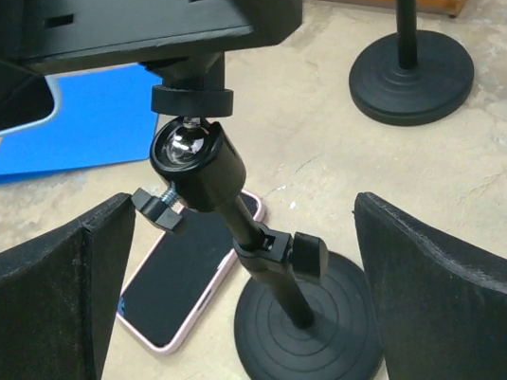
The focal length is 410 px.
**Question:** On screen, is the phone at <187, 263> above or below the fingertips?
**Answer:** The phone at <187, 263> appears below the fingertips in the image.

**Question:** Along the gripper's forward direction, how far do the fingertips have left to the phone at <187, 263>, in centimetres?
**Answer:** Around 7.0 centimetres to go.

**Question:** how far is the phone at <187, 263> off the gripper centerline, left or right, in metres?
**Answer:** That's 0.052 metres left.

